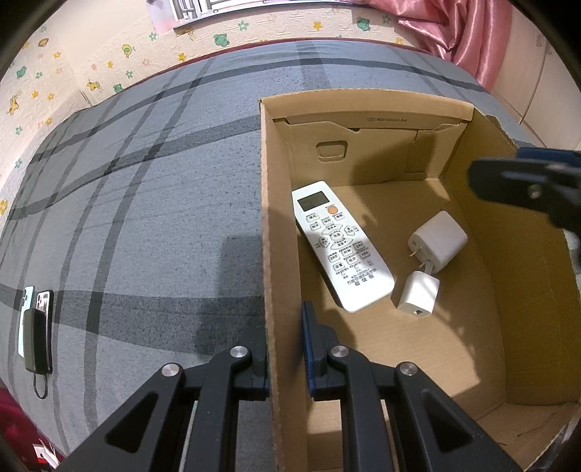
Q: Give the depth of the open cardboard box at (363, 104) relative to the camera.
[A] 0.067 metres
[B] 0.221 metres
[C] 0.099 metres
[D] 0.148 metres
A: D
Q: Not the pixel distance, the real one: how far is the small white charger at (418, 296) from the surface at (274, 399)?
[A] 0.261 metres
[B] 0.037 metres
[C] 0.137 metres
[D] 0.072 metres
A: C
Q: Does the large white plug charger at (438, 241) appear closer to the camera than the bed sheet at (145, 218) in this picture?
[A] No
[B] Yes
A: B
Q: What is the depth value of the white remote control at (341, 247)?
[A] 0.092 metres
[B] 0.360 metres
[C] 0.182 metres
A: C
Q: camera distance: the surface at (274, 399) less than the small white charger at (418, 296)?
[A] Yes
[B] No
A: A
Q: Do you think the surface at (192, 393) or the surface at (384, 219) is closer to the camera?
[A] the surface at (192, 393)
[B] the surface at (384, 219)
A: A
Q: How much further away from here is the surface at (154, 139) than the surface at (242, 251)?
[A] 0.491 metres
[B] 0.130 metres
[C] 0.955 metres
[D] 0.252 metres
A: B
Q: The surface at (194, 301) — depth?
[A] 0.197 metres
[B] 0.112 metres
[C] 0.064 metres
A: A
